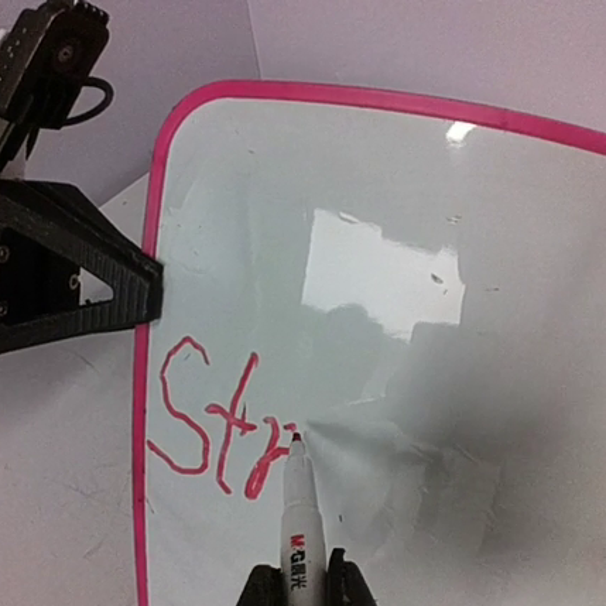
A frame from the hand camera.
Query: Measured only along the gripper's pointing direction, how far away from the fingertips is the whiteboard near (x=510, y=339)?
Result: approx. 5.3 centimetres
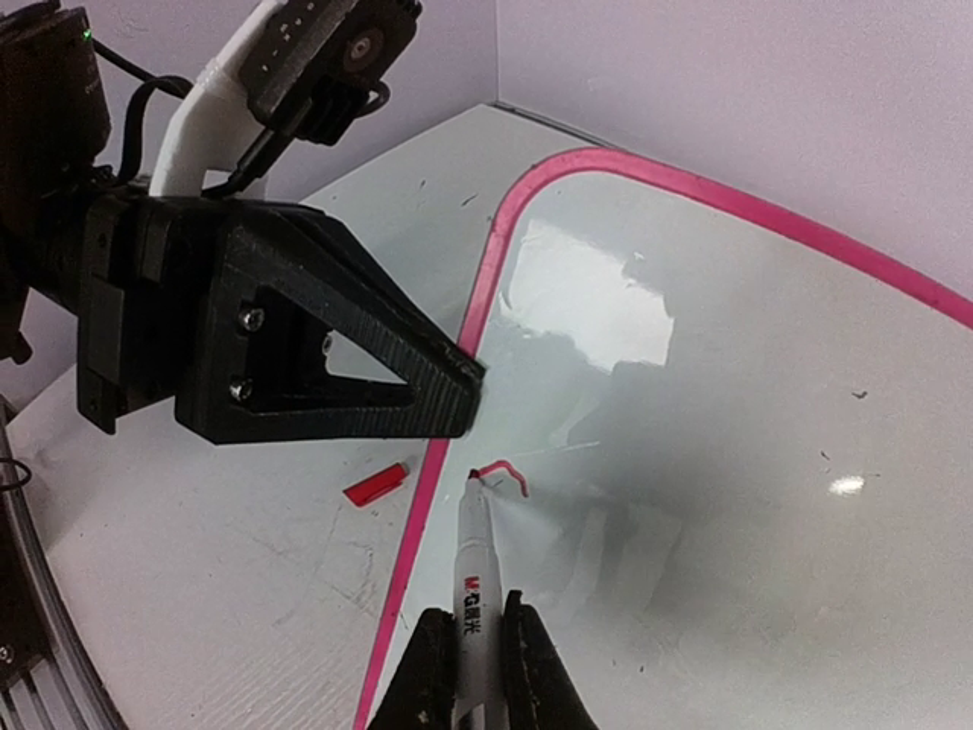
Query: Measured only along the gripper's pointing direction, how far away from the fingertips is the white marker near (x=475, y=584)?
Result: approx. 0.7 centimetres
